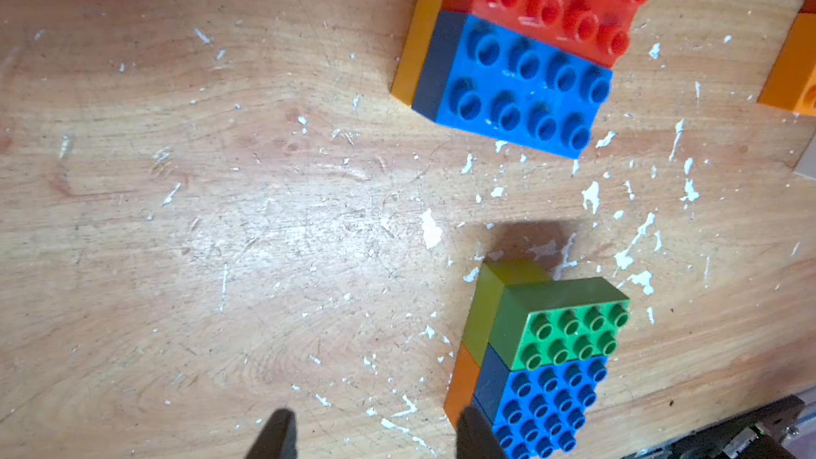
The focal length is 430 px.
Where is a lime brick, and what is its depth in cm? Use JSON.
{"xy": [502, 276], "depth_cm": 21.2}
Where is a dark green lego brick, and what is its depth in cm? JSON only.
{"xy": [561, 321], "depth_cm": 19.7}
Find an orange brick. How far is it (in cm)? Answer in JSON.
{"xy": [811, 67], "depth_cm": 22.9}
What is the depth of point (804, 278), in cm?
36.1
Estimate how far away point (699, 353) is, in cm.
34.5
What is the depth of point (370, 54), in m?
0.159
